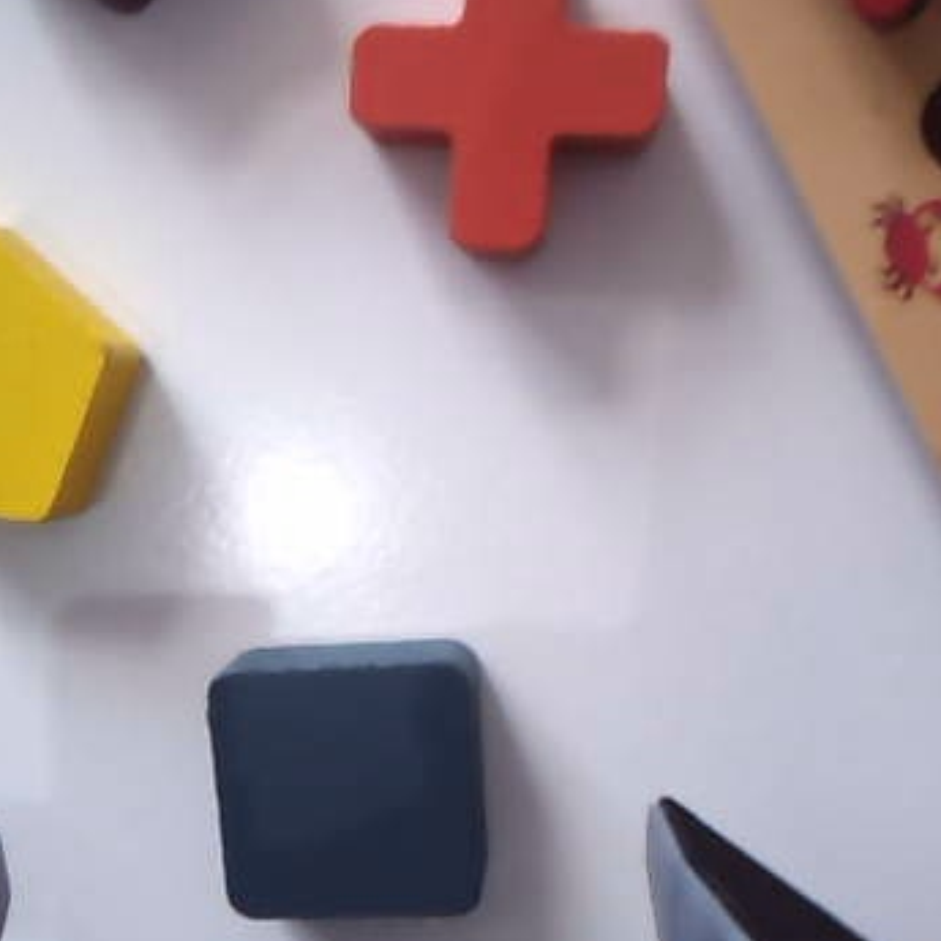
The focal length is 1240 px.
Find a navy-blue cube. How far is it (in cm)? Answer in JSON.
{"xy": [345, 743], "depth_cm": 16.7}
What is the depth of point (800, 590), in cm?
17.0
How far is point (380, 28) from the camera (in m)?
0.149
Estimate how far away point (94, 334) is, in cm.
16.3
